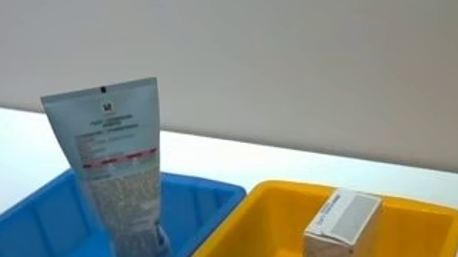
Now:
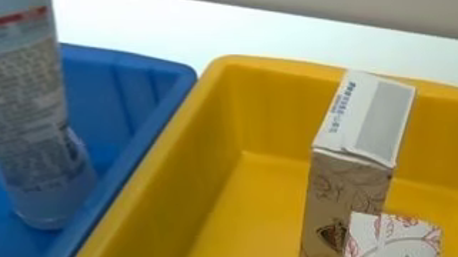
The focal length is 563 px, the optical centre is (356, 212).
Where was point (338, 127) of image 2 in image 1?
[323, 221]
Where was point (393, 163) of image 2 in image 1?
[353, 243]
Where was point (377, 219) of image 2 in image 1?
out of view
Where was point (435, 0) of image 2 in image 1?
[433, 143]
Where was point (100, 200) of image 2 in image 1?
out of view
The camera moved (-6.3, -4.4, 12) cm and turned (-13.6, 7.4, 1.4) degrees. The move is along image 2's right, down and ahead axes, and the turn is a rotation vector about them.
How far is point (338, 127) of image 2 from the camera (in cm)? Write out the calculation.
Match in image 1: (323, 221)
Lens distortion: small
Corrected for the turn = (323, 221) rotated by (13.6, -7.4, -1.4) degrees = (246, 86)
Disparity in x = 246 − 338 = -92 px
Pixels from centre = 246 − 356 = -110 px
Depth = (focal length × move right − pixels from centre × move ahead) / disparity = (563 × (-6.3) − (-110) × 12) / (-92) = (-3546.9 − (-1320)) / (-92) = -2226.9 / (-92) = 24.2 cm
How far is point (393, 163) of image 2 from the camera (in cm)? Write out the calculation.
Match in image 1: (353, 243)
Lens distortion: small
Corrected for the turn = (353, 243) rotated by (13.6, -7.4, -1.4) degrees = (278, 109)
Disparity in x = 278 − 393 = -115 px
Pixels from centre = 278 − 356 = -78 px
Depth = (focal length × move right − pixels from centre × move ahead) / disparity = (563 × (-6.3) − (-78) × 12) / (-115) = (-3546.9 − (-936)) / (-115) = -2610.9 / (-115) = 22.7 cm
